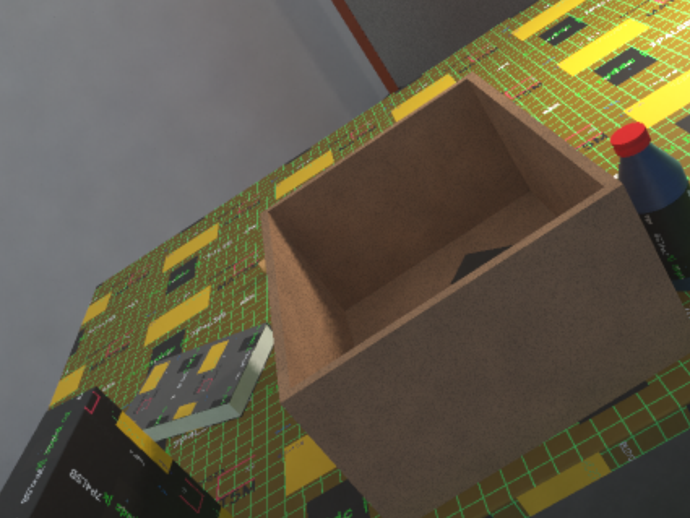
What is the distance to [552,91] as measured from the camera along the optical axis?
3.888ft

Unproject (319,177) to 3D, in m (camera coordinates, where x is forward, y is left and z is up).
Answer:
(0.945, 0.030, 0.095)

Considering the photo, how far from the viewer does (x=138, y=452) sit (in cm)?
73.5

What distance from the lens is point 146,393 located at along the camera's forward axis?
1.11 m

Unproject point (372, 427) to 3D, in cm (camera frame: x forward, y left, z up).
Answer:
(62.5, -2.2, -13.3)

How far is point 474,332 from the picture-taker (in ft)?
1.97

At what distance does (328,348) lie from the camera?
81.3cm

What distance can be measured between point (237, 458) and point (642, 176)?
0.54 m

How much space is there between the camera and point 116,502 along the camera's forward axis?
26.89 inches

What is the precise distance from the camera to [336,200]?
0.96 m

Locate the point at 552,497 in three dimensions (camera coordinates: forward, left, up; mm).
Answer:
(633, -168, -193)

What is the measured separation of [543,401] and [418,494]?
130 mm

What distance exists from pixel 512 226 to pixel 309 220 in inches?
9.58

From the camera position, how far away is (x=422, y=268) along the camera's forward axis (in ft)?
3.25

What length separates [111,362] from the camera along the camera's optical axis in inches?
53.33
